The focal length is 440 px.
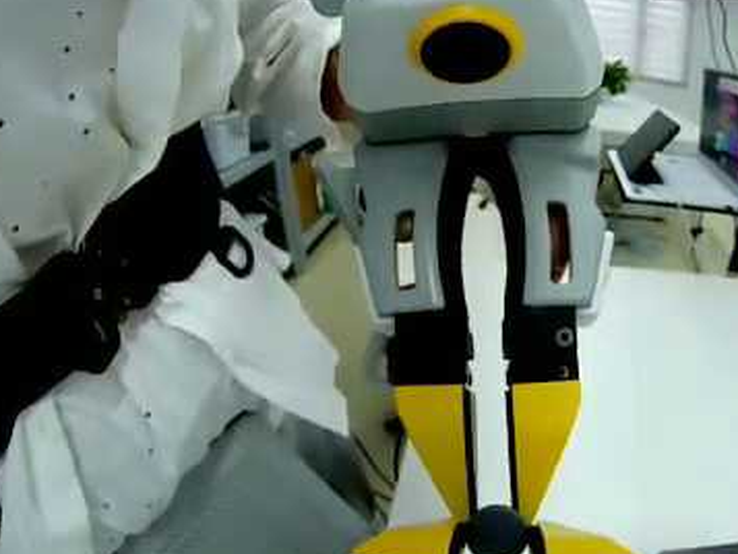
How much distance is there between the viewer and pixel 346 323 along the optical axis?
6.032ft

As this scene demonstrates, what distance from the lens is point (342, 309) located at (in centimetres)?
194.1

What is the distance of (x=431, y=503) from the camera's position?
33.2 cm

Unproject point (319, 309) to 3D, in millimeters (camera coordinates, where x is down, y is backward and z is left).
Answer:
(140, -1965, 225)

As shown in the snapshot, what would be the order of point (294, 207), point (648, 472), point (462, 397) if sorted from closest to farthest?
point (462, 397) → point (648, 472) → point (294, 207)

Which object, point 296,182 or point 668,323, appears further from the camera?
point 296,182

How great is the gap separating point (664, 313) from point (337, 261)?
6.325 ft

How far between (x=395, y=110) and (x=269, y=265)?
0.186m

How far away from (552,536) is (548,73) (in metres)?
0.119

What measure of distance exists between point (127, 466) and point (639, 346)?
530 millimetres

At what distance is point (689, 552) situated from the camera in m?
0.199

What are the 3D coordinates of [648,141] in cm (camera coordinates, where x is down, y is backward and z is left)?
(-28.4, -70.9, -52.7)

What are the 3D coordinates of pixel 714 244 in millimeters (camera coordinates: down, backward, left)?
(-237, -1995, -1987)

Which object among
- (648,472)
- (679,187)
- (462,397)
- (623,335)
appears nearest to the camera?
(462,397)

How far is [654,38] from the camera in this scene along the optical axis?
10.230ft

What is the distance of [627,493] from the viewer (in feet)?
0.975

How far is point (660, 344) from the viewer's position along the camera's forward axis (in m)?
0.452

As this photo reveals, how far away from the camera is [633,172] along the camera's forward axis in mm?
704

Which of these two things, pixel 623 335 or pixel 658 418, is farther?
pixel 623 335

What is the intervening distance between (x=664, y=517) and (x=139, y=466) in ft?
1.261

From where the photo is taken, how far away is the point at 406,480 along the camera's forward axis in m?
0.359

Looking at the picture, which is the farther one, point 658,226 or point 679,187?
point 658,226

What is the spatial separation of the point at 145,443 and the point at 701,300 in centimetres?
68.6
